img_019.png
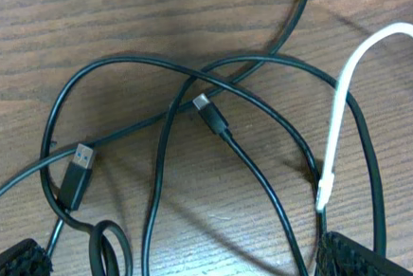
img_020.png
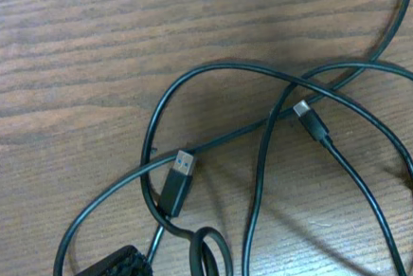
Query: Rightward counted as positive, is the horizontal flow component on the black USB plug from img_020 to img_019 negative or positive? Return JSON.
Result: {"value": "negative"}
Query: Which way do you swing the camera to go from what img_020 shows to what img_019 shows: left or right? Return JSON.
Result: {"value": "right"}
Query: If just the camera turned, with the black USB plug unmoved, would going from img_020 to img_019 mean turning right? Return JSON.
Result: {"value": "yes"}
